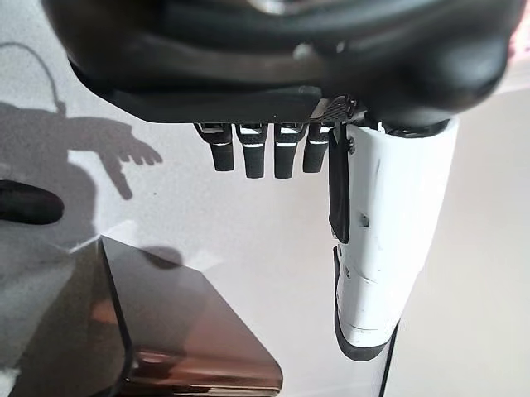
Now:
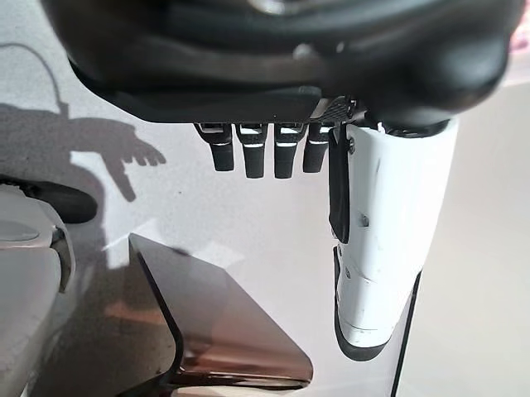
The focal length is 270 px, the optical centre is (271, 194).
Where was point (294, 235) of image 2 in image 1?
[277, 238]
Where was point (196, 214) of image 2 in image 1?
[172, 216]
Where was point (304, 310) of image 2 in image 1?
[287, 315]
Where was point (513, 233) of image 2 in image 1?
[497, 238]
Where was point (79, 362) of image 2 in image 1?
[43, 370]
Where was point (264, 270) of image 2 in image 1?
[245, 274]
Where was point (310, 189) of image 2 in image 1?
[293, 192]
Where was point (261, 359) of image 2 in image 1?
[224, 368]
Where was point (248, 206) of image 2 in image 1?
[228, 208]
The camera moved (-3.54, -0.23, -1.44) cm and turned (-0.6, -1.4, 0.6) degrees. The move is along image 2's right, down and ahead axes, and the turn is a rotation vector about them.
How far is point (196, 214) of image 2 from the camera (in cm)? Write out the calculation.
Match in image 1: (172, 216)
Lens distortion: small
With the camera's turn undone = (172, 216) rotated by (0.6, 1.4, -0.6) degrees = (180, 214)
Disparity in x = 180 - 196 = -16 px
Pixels from centre = 180 - 271 = -91 px
Depth = (focal length * move right - pixels from centre * move ahead) / disparity = (270 * (-3.54) - (-91) * (-1.44)) / (-16) = (-955.8 - 131.04) / (-16) = -1086.84 / (-16) = 67.9 cm
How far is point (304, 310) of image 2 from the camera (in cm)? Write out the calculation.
Match in image 1: (287, 315)
Lens distortion: small
With the camera's turn undone = (287, 315) rotated by (0.6, 1.4, -0.6) degrees = (295, 312)
Disparity in x = 295 - 304 = -9 px, too small to triangulate
Depth: about 96.0 cm
